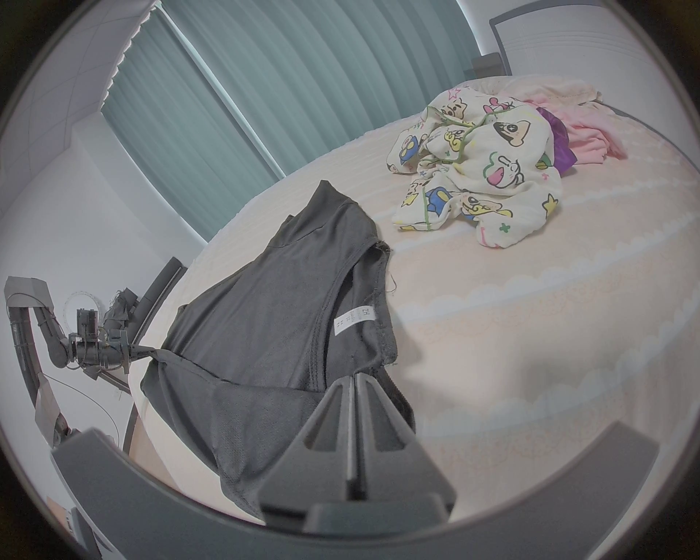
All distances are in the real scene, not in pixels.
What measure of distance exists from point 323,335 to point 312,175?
709 mm

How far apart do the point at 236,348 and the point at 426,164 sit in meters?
0.356

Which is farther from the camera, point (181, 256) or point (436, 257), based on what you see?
point (181, 256)

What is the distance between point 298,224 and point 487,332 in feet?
0.999

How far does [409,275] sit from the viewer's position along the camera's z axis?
0.160m

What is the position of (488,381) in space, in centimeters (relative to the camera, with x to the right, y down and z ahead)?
(7.9, 5.7, 8.5)

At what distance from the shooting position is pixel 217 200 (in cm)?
167.1

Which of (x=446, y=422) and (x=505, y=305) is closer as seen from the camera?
(x=446, y=422)

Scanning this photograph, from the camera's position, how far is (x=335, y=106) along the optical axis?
3.436 feet

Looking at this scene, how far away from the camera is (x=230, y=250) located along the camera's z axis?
0.556 m

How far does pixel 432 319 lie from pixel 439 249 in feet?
0.226

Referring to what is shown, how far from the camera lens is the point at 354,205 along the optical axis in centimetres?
26.8

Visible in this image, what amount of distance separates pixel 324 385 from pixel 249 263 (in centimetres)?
30.8

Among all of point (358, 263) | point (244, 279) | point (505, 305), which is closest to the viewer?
point (505, 305)

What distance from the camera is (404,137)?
269 mm

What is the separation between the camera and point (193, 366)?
21.5 cm

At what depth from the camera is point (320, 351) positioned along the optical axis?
0.148m

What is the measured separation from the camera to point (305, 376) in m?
0.138

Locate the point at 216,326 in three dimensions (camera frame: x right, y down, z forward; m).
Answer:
(-0.218, 0.076, 0.266)

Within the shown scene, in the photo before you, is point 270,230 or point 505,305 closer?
point 505,305

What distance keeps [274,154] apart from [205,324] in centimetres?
157.4

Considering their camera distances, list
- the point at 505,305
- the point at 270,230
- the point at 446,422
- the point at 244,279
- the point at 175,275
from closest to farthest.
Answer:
the point at 446,422
the point at 505,305
the point at 244,279
the point at 270,230
the point at 175,275

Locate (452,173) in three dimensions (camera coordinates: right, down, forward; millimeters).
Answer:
(119, -123, 183)
